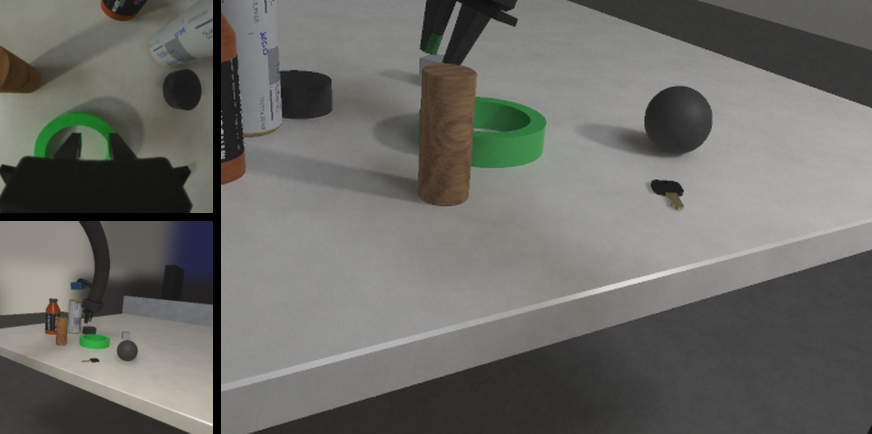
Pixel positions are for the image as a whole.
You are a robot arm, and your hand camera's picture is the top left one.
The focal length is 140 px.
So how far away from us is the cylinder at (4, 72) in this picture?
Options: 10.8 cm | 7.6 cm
7.6 cm

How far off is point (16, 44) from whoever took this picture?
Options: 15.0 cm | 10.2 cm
15.0 cm

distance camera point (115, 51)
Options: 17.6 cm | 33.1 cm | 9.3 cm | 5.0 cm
17.6 cm

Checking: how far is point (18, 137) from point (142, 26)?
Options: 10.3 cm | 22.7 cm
22.7 cm

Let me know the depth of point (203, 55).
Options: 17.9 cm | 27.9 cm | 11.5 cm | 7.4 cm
11.5 cm

